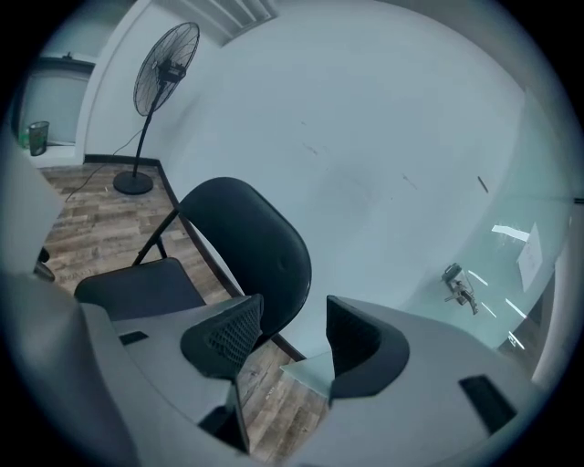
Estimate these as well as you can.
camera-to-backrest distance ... 0.31 meters.
